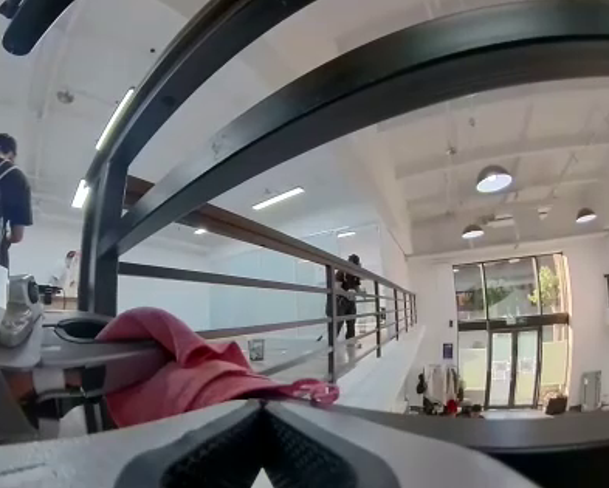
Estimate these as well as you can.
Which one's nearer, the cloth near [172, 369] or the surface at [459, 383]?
the cloth near [172, 369]
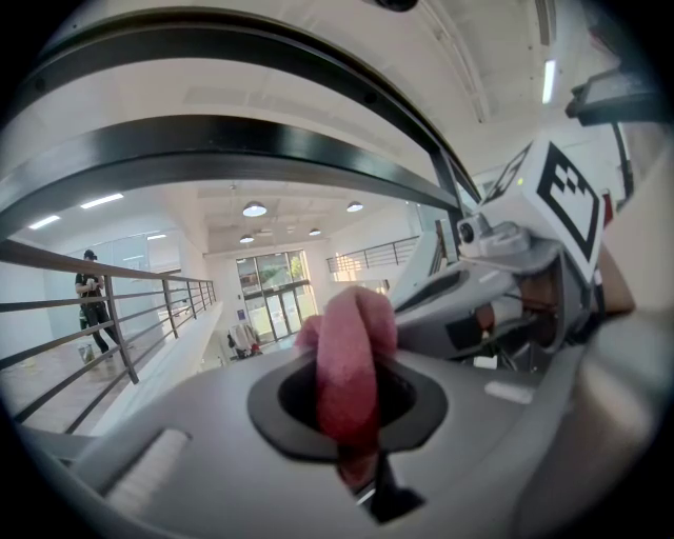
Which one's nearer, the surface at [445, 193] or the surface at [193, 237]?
the surface at [445, 193]
